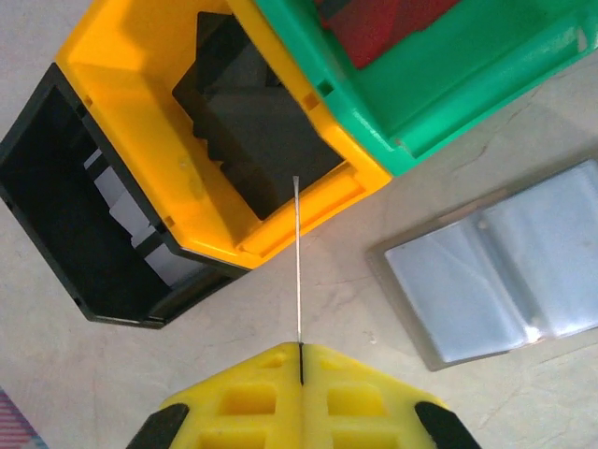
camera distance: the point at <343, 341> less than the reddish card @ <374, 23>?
no
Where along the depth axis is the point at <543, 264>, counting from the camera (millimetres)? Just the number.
221
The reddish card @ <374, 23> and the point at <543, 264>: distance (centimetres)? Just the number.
17.8
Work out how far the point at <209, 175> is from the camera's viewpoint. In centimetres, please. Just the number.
27.4
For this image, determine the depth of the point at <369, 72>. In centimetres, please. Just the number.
23.1
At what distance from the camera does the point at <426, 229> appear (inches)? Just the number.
9.9
